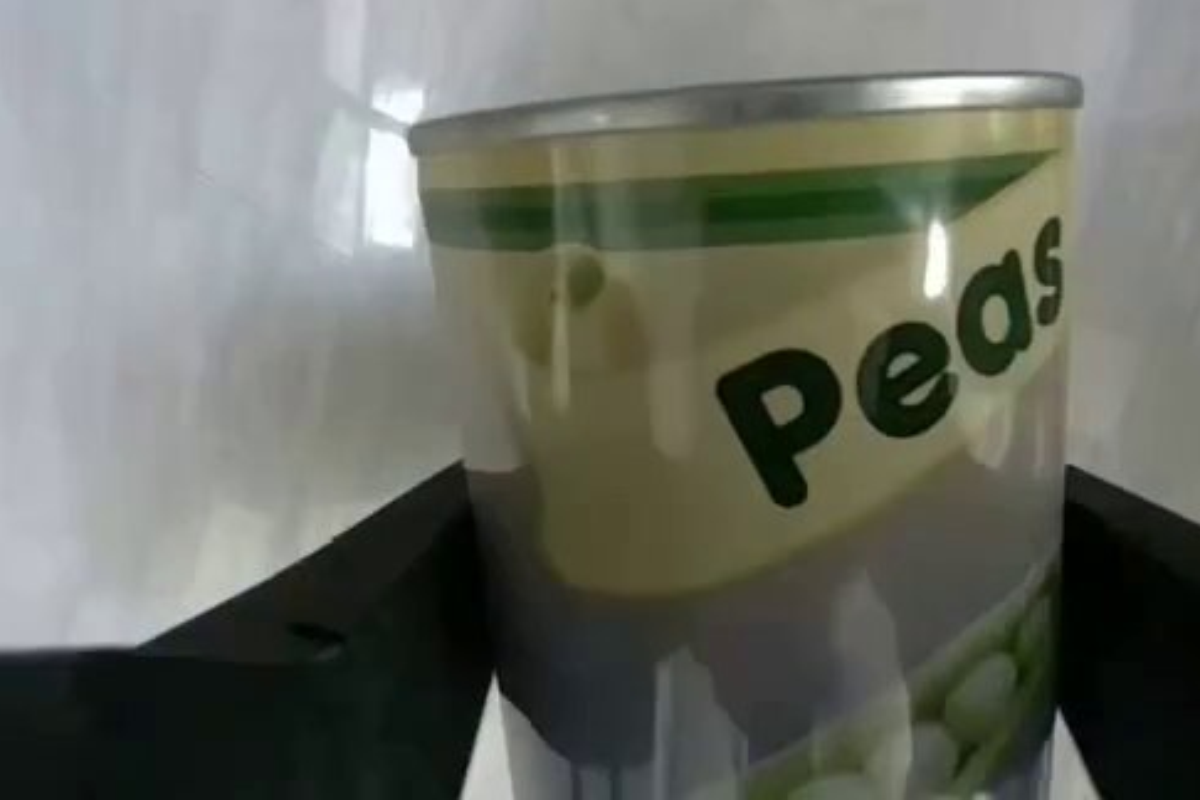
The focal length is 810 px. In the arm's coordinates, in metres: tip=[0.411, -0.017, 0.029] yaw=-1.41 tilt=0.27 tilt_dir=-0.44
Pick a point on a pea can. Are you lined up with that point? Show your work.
Pea can: at (771, 406)
Where the gripper would land: (779, 490)
Offset right in the picture ~ -0.011 m
Offset up in the picture ~ 0.020 m
Picture right, in the arm's axes = (cos(yaw), sin(yaw)) = (cos(-1.41), sin(-1.41)) = (0.160, -0.987)
Picture up, in the arm's axes = (-sin(yaw), cos(yaw)) = (0.987, 0.160)
Move = offset right * picture right + offset up * picture up = -0.011 * (0.160, -0.987) + 0.020 * (0.987, 0.160) = (0.018, 0.014) m
Goal = tip + move = (0.411, -0.017) + (0.018, 0.014) = (0.429, -0.003) m
Distance to move = sqrt(0.018**2 + 0.014**2) = 0.023 m
Lined up (within 0.02 m)? 0.023 >= 0.02, so no
